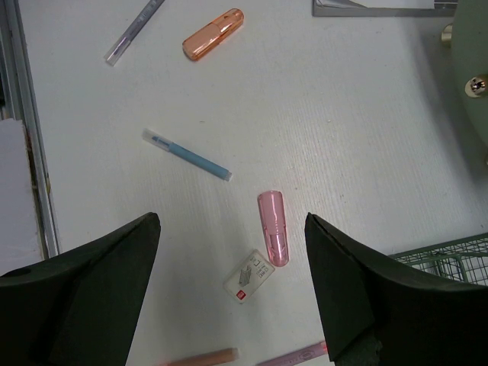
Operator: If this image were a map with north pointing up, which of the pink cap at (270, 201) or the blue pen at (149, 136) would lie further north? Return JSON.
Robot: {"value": "the blue pen"}
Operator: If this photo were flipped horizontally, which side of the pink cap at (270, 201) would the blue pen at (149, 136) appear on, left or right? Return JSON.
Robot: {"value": "right"}
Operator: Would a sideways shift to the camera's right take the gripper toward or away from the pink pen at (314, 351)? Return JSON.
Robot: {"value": "toward"}
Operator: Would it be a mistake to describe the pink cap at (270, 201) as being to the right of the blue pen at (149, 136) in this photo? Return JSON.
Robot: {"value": "no"}
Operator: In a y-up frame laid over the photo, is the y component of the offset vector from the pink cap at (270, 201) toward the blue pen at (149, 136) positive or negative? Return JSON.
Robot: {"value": "positive"}
